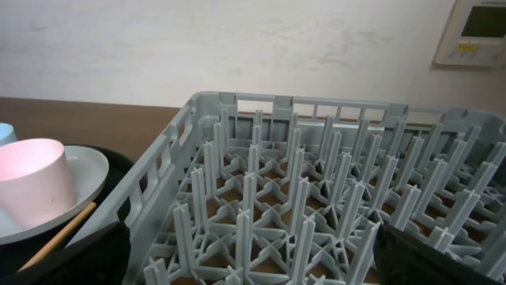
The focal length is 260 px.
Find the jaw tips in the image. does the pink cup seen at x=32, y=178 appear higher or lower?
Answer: Higher.
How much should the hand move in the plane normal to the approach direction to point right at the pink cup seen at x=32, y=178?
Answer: Left: 23 centimetres and down: 7 centimetres.
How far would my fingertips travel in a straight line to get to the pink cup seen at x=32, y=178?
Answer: About 28 centimetres.
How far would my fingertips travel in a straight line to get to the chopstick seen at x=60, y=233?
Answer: About 29 centimetres.
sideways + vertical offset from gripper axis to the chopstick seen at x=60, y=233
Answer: Left: 21 centimetres and down: 14 centimetres.
